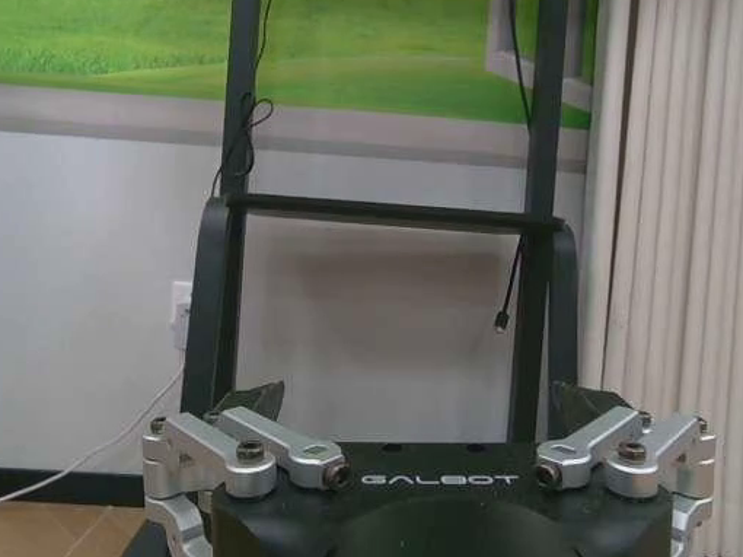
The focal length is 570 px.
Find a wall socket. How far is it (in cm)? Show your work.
Location: (177, 308)
Edge pixels: (177, 348), (182, 281)
Apparent span = sqrt((182 - 177)^2 + (348 - 281)^2) = 67 px
Actual span: about 12.6 cm
Depth = focal length * actual span / apparent span = 570 * 12.6 / 67 = 107.2 cm
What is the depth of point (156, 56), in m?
1.05
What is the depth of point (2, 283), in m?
1.06
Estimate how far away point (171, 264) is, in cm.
106.9
